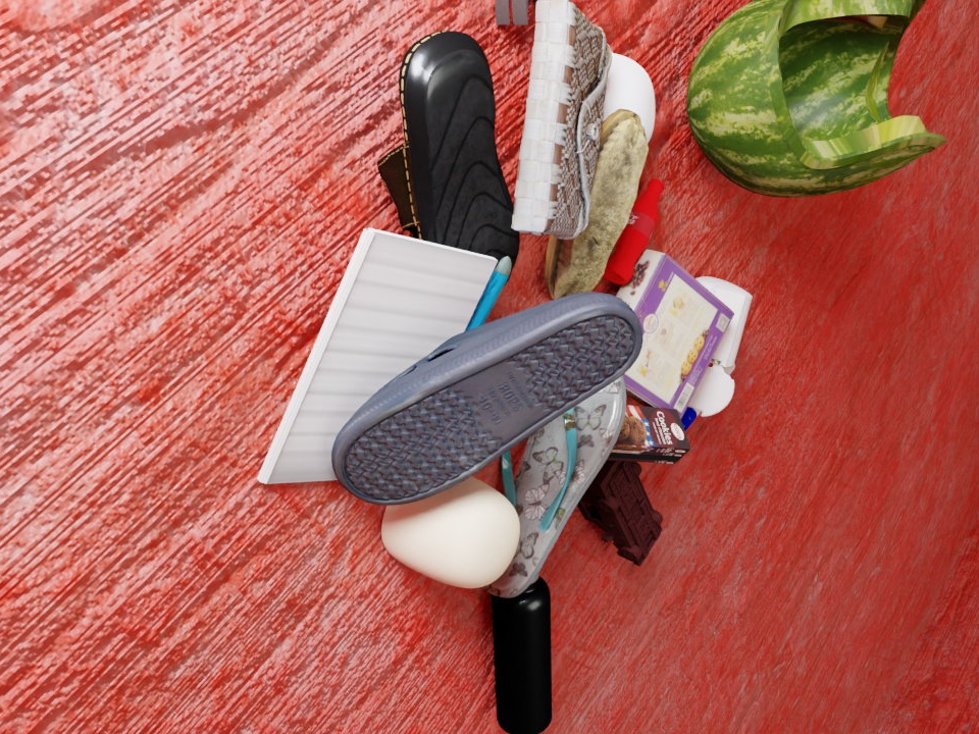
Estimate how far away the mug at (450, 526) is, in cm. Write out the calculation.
Opposite edges: (381, 531), (520, 531)
True size across the view ≈ 12.4 cm
Size in pixels = 520 - 381 = 139 px
Focal length ≈ 940 px
Distance = focal length · true size / size in pixels = 940 · 12.4 / 139 = 83.9 cm
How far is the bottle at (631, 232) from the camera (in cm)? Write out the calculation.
Opposite edges: (661, 180), (613, 283)
True size across the view ≈ 11.9 cm
Size in pixels = √((661 - 613)² + (283 - 180)²) = 114 px
Distance = focal length · true size / size in pixels = 940 · 11.9 / 114 = 98.1 cm
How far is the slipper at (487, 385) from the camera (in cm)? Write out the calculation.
Opposite edges: (341, 485), (622, 301)
True size across the view ≈ 26.4 cm
Size in pixels = √((622 - 341)² + (485 - 301)²) = 336 px
Distance = focal length · true size / size in pixels = 940 · 26.4 / 336 = 73.9 cm
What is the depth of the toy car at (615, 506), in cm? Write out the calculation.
Opposite edges: (596, 476), (657, 539)
True size across the view ≈ 10.0 cm
Size in pixels = √((657 - 596)² + (539 - 476)²) = 88 px
Distance = focal length · true size / size in pixels = 940 · 10.0 / 88 = 106.8 cm
